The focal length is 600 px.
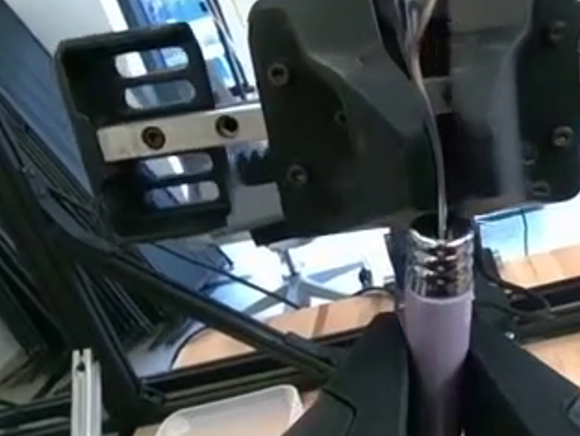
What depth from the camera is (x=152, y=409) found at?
67.3cm

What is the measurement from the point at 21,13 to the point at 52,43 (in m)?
0.187

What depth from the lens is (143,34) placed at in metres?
0.168

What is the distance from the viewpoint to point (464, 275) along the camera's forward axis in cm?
8.5

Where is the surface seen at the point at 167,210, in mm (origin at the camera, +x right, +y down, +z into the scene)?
(-35, -2, 186)

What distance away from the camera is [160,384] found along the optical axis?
27.85 inches

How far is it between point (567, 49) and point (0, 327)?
130.15 inches

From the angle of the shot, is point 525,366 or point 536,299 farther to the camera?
point 536,299

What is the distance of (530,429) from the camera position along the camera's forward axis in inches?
2.43

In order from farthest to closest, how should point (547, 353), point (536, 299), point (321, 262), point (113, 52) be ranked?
point (321, 262) → point (536, 299) → point (547, 353) → point (113, 52)

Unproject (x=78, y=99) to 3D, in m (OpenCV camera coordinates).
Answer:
(-0.055, -0.032, 0.172)

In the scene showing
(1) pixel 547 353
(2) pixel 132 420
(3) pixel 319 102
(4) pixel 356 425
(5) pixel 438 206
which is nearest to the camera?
(4) pixel 356 425

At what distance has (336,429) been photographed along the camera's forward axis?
6.4 centimetres

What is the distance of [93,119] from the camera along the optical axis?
174 mm

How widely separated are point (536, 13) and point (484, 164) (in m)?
0.062

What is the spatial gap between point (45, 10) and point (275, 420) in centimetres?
324.5

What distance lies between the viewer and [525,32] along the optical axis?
12.5 centimetres

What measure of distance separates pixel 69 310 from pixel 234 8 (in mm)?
2680

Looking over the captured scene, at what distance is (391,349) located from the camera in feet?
0.283

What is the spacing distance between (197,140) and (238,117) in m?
0.013

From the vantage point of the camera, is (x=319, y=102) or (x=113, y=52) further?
(x=113, y=52)

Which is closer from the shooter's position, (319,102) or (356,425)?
(356,425)

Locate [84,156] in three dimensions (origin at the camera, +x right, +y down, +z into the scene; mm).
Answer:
(-55, -16, 175)
